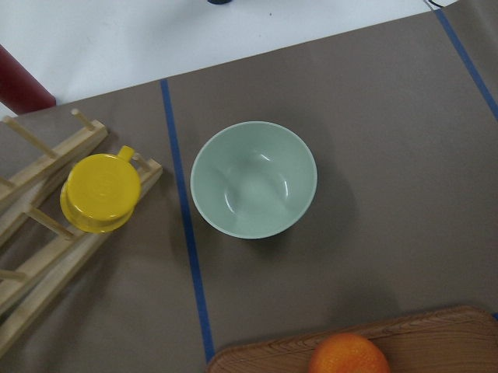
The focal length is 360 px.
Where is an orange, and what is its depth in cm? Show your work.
Position in the image: (345, 353)
Edges: (313, 353), (382, 353)
Span in the image = 382 - 313 = 69 px
Actual span ≈ 5.8 cm
Distance = focal length · actual span / span in the image = 360 · 5.8 / 69 = 30.3 cm
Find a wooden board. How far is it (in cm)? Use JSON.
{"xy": [450, 339], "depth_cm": 33.1}
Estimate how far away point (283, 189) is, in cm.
38.3
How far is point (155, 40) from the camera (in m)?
0.502
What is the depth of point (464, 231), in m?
0.373
